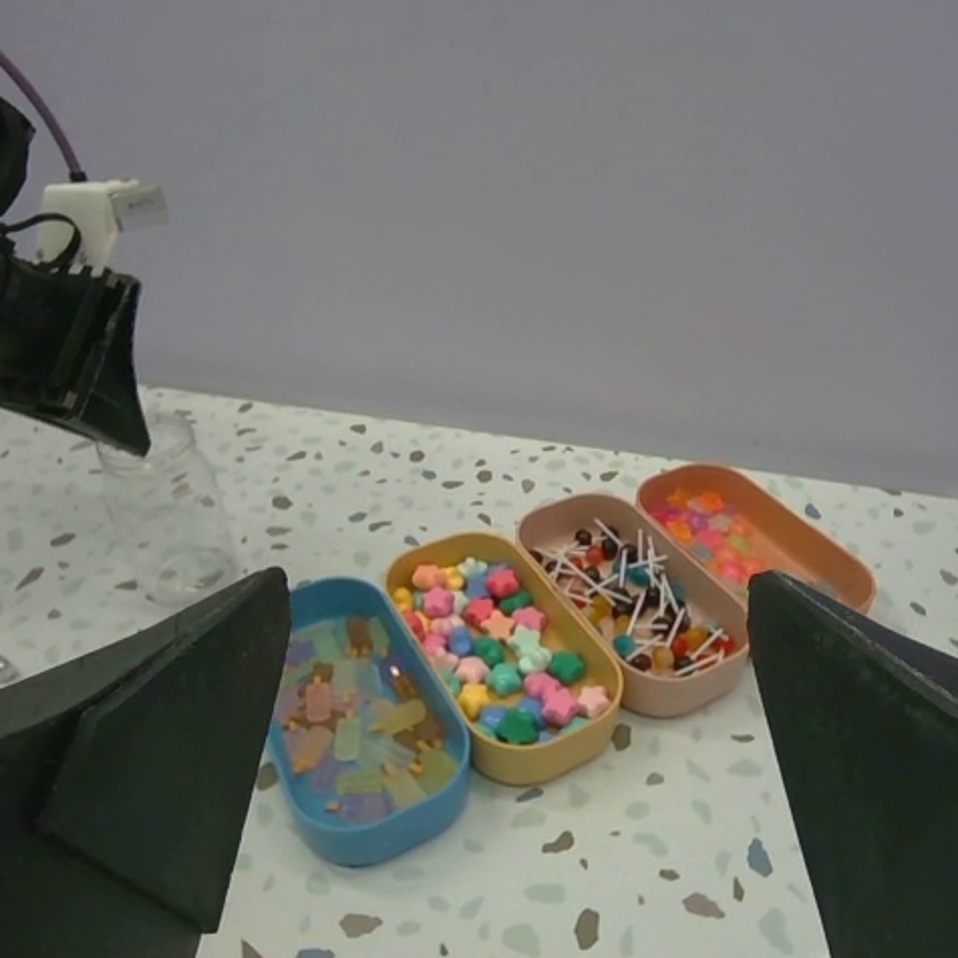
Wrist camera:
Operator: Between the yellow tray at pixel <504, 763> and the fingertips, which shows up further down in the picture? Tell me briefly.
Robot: In the picture, the yellow tray at pixel <504, 763> appears further down.
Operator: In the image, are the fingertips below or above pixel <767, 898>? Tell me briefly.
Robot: In the image, the fingertips are above pixel <767, 898>.
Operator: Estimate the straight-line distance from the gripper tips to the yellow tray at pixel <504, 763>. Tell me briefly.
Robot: 32.7 cm from the fingertips.
